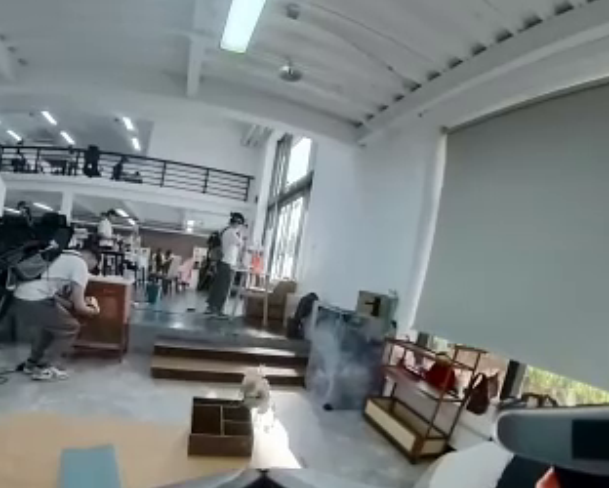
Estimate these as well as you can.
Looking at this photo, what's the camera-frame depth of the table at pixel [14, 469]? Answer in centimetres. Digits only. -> 34.2
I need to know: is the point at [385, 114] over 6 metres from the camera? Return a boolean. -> false
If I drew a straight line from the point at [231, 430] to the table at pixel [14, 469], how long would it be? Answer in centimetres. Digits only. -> 59.7
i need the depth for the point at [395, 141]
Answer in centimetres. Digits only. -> 285.9
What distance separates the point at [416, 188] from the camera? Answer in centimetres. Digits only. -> 249.3
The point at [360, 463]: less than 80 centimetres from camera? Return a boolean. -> false
